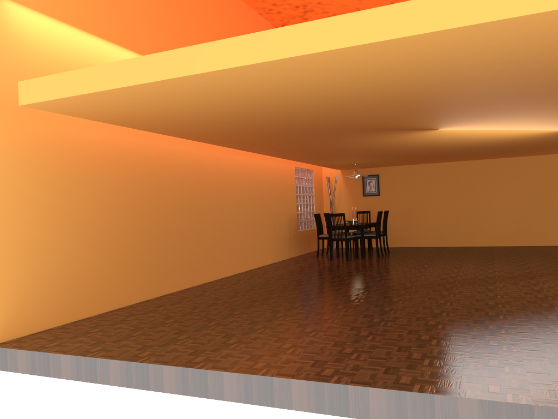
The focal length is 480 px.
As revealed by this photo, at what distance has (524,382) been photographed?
2404 millimetres

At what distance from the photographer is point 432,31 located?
2.27m

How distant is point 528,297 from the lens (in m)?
4.45

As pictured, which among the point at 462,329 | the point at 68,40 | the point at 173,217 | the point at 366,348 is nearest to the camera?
the point at 366,348

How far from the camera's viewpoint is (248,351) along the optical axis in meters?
3.13

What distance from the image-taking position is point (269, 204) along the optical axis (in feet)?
26.9

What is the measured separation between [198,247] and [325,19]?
4.13 metres

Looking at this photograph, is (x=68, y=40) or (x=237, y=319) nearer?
(x=237, y=319)

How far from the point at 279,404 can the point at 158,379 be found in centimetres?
80

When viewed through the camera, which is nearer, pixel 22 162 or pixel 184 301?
pixel 22 162

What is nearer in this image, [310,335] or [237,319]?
[310,335]

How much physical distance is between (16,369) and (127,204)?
197 centimetres

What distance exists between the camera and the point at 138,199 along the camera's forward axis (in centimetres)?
512

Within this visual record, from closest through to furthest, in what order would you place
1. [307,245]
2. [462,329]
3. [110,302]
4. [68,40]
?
1. [462,329]
2. [68,40]
3. [110,302]
4. [307,245]

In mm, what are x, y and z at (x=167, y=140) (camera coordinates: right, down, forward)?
(-1304, -803, 5627)

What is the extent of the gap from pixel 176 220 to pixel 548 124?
4326 millimetres

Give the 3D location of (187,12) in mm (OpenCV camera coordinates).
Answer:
(-1158, -2492, 6131)

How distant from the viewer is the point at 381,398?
7.88 ft

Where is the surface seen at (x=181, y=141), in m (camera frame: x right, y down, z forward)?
(-1.19, -0.83, 5.89)

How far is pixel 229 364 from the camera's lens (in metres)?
2.88

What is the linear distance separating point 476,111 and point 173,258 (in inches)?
141

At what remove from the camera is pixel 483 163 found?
955cm

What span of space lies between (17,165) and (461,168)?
824 centimetres
